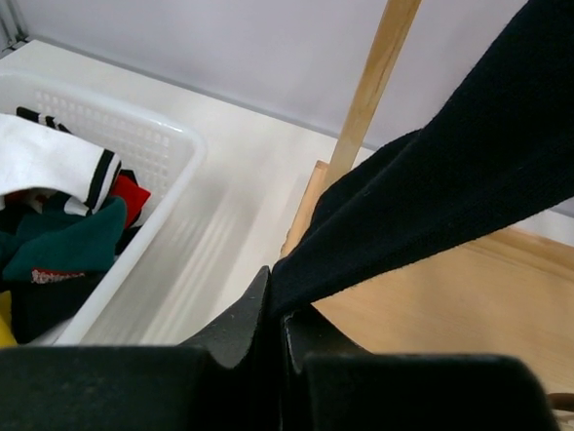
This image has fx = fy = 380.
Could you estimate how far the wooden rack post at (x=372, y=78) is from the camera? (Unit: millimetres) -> 236
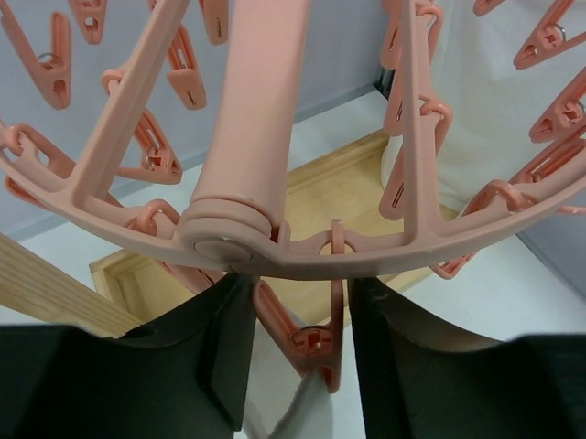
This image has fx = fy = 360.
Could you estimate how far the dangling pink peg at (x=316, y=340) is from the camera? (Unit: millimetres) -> 137
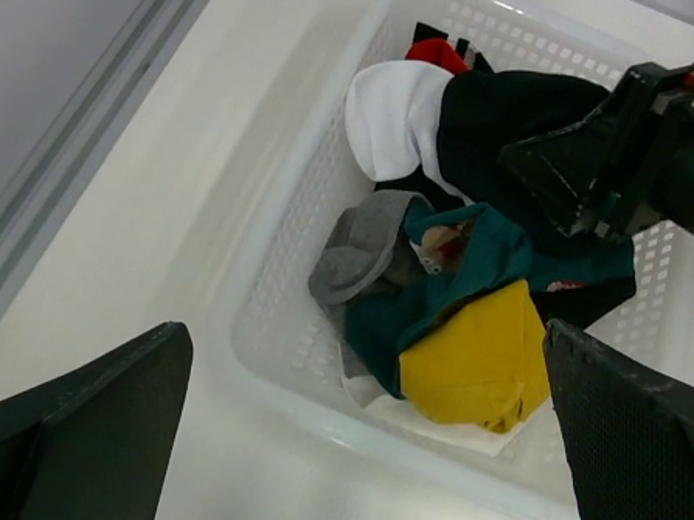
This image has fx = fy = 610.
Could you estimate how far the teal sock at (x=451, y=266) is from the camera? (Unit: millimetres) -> 380
